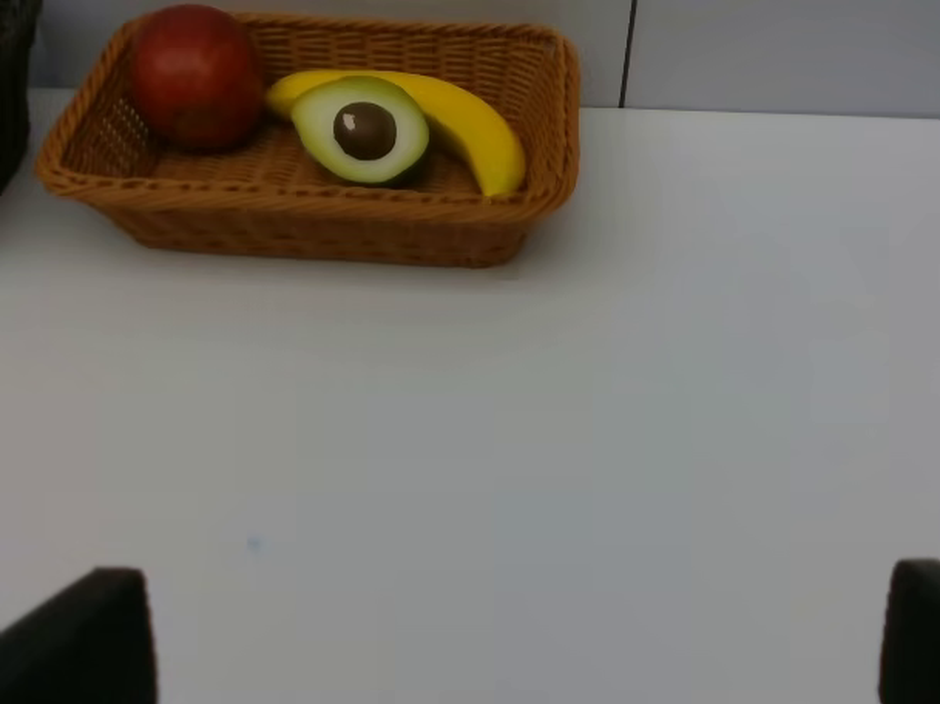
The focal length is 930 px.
gripper to the tan basket at 307,230: go left or go right?
Answer: left
Determine the axial distance between the fingertips and the tan basket at 307,230. Give it in cm.
Answer: 41.3
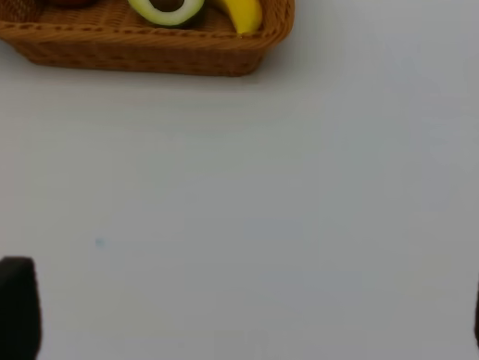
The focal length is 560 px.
gripper to the tan basket at 132,53: go left or go right?
Answer: left
Determine the axial distance between the fingertips and the tan basket at 132,53. Give it in cm.
Answer: 41.1
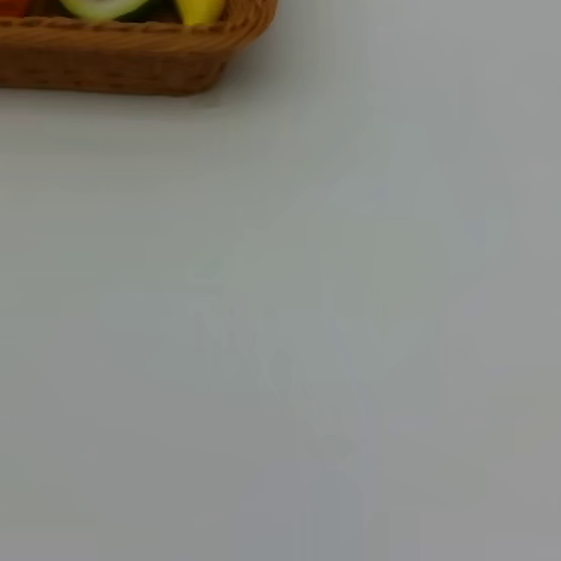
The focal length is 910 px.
gripper to the fruit basket at 14,60: go left or go right?
Answer: left
Determine the axial distance between the fingertips and the fruit basket at 14,60. Give it in cm.
Answer: 41.3
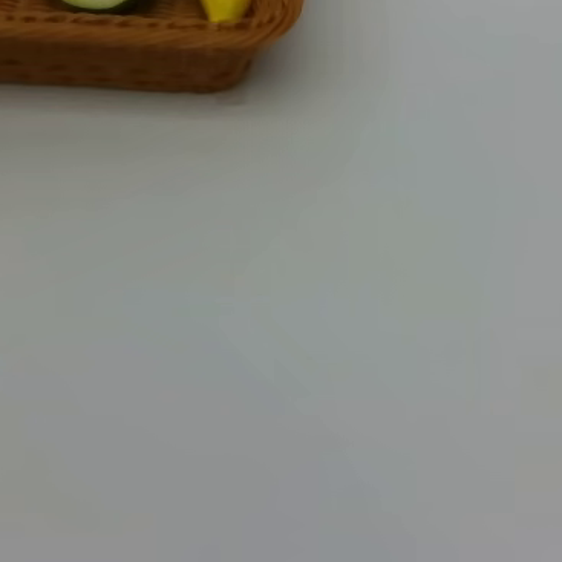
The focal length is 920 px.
gripper to the tan basket at 35,55: go left or go right?
Answer: left
Determine the axial distance between the fingertips and the tan basket at 35,55. Give it in cm.
Answer: 41.2
